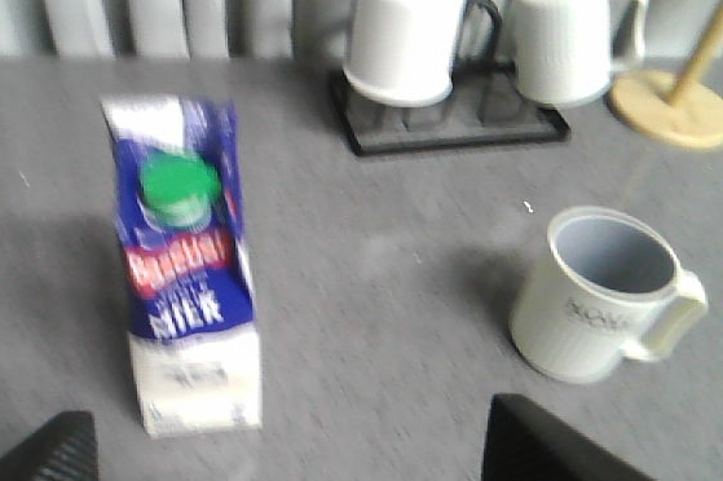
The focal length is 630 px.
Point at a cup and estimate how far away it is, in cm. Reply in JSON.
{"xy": [609, 296], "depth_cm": 39.8}
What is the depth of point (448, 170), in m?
0.623
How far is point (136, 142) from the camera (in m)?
0.301
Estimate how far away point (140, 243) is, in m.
0.291
